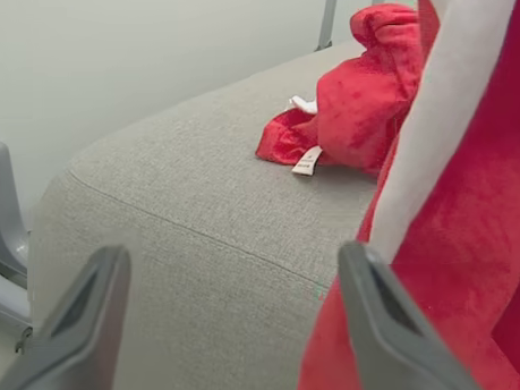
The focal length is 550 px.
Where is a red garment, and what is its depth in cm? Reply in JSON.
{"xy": [368, 85], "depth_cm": 40.5}
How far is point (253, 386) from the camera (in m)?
0.399
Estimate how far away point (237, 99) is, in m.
0.622
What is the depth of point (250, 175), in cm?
45.7
